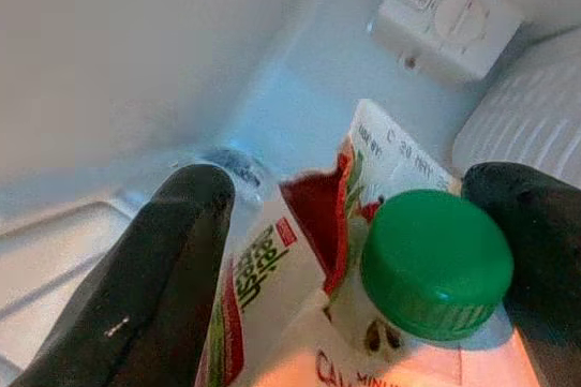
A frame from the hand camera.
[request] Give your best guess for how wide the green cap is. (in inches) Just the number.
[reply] 1.0
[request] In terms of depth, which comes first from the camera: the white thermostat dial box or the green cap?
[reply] green cap
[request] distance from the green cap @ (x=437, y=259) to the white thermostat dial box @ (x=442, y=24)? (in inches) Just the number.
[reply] 8.7
